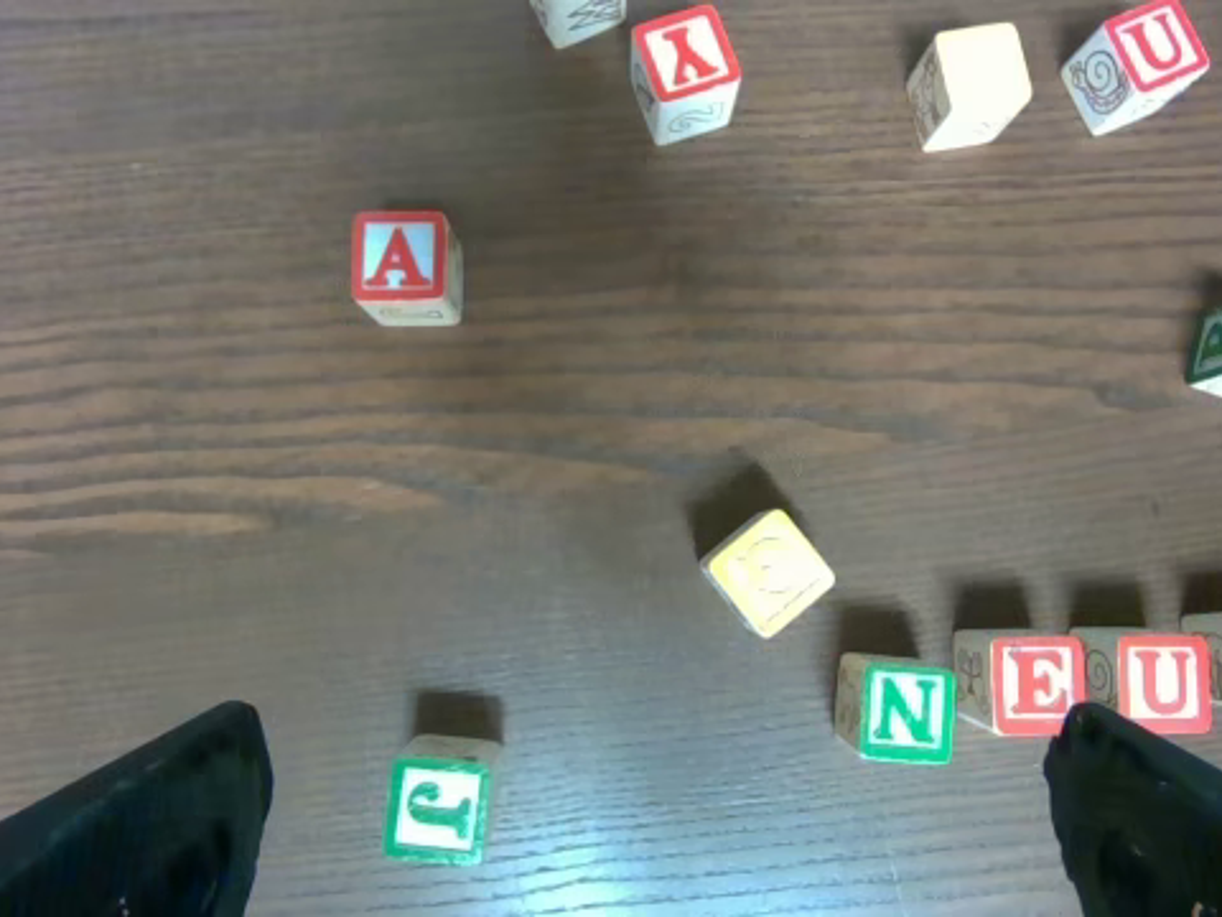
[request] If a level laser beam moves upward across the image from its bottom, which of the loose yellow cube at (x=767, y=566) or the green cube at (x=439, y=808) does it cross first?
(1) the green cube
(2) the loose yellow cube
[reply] (1) the green cube
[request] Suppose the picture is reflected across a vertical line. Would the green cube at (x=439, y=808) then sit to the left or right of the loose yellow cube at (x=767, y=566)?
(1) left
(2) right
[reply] (2) right
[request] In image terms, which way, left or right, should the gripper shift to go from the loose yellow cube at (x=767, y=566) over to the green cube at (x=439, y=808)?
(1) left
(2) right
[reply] (1) left
